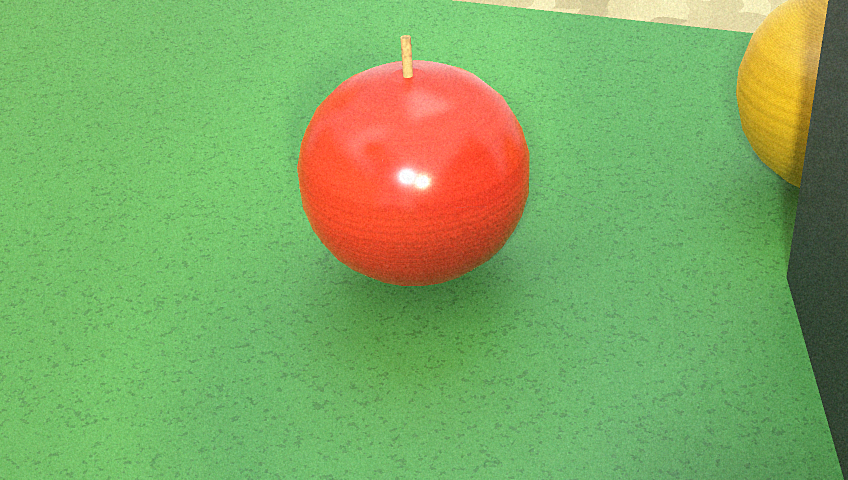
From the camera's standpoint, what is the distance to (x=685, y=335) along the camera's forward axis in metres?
0.28

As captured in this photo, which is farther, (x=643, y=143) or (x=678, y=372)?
(x=643, y=143)

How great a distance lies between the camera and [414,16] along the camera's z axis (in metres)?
0.46

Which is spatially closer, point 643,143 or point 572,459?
point 572,459

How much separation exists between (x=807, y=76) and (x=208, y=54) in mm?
226

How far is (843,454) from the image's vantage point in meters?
0.24

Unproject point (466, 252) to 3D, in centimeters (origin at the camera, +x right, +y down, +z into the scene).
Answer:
(1.0, 0.3, 28.3)

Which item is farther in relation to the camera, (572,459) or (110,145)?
(110,145)

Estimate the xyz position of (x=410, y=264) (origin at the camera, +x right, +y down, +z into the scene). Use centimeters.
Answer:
(-0.3, 0.6, 28.1)

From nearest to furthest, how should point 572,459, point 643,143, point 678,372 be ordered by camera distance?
point 572,459 → point 678,372 → point 643,143

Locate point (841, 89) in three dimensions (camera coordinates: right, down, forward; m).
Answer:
(0.088, -0.032, 0.246)

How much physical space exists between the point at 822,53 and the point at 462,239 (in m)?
0.09

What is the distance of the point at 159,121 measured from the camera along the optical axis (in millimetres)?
391

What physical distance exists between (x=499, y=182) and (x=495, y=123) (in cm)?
1.5

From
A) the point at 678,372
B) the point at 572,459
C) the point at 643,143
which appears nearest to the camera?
the point at 572,459

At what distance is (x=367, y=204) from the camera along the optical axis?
0.27m

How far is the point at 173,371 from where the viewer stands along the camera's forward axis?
0.28 m

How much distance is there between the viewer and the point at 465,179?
273 mm

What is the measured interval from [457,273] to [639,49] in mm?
166

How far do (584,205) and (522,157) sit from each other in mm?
52

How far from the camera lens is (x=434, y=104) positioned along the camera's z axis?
0.905 ft

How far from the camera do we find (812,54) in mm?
300

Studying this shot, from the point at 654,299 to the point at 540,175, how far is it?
6.8 centimetres
